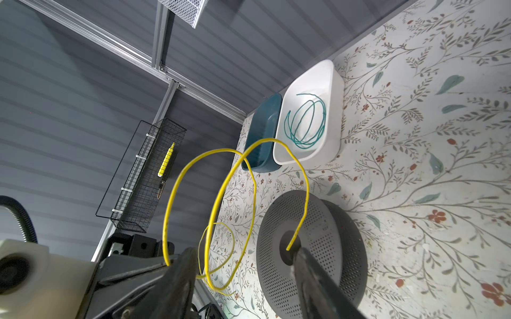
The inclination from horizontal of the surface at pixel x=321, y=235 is 3°.
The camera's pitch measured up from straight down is 62°.
